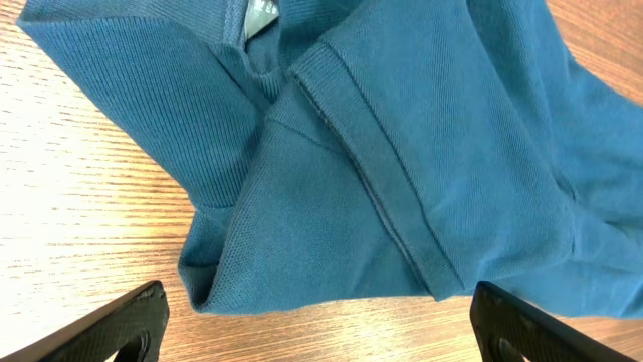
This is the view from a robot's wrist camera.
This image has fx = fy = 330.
> I want to know how far the spot at pixel 31,28 is from the camera.
About 9.8 centimetres.
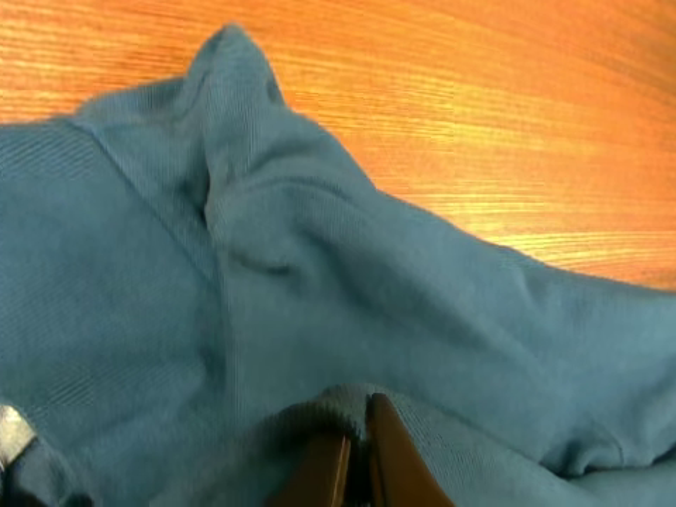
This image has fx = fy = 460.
> I want to know how far the spot at pixel 376,313 is from the camera.
About 17.7 centimetres.
